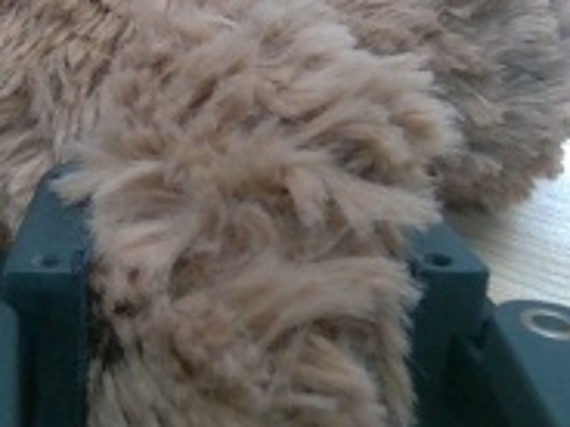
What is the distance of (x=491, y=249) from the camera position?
0.205m

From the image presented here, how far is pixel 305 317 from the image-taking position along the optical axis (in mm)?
74

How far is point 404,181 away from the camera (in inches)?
3.18

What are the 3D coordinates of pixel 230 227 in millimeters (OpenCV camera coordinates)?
(-6, 2, 75)

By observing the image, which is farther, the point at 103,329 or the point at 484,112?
the point at 484,112

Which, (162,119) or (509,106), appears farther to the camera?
(509,106)

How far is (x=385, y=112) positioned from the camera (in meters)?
0.081

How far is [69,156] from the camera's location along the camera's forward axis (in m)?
0.084

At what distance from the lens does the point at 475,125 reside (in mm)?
190

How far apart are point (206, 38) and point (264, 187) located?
2.2 centimetres

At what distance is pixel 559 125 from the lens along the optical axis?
197 millimetres

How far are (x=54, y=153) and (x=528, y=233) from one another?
0.518 feet

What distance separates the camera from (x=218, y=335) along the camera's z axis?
0.071 meters

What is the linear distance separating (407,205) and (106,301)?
0.116 ft

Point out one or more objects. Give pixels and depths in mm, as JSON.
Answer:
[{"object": "bear", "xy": [122, 1], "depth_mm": 91}]

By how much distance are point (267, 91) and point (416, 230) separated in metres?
0.024

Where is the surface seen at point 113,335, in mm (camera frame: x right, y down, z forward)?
(-19, 13, 71)
